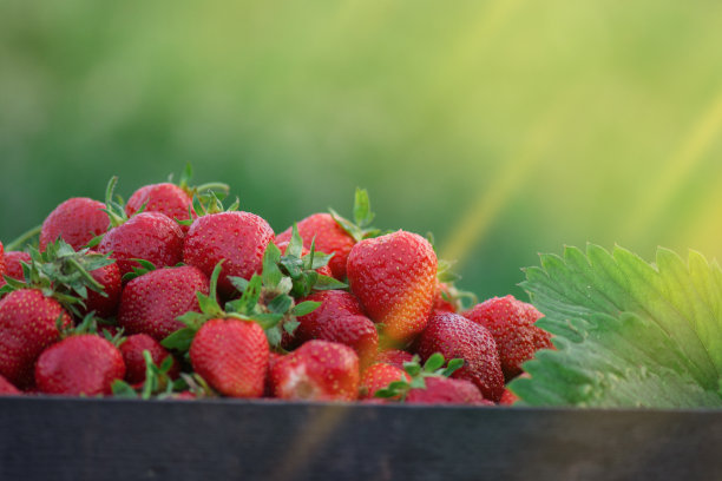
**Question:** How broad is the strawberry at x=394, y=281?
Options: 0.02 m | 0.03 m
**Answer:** 0.03 m

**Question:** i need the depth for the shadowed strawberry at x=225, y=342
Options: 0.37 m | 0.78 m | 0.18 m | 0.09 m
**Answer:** 0.37 m

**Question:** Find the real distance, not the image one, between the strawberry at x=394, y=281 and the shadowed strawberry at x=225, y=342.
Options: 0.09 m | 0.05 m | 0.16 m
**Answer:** 0.09 m

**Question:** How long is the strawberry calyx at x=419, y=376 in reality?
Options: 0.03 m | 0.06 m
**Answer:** 0.03 m

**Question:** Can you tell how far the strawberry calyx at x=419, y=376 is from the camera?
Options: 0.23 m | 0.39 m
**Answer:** 0.39 m

